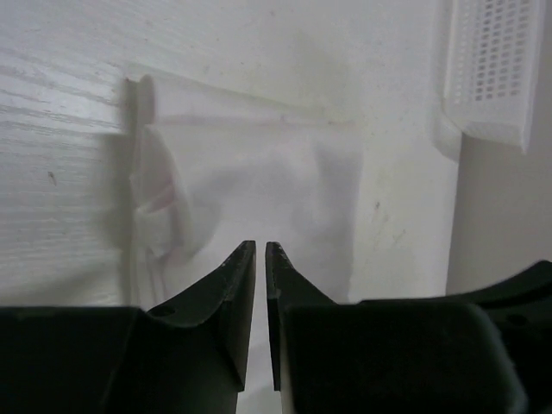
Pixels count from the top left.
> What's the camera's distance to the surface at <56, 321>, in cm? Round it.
Maybe 3 centimetres.
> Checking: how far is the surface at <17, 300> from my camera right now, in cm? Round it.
The depth is 12 centimetres.
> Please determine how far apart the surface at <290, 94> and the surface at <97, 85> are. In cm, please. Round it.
Estimated: 13 centimetres.
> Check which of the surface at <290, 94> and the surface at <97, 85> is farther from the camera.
The surface at <290, 94> is more distant.
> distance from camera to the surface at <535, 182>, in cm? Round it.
Roughly 61 centimetres.
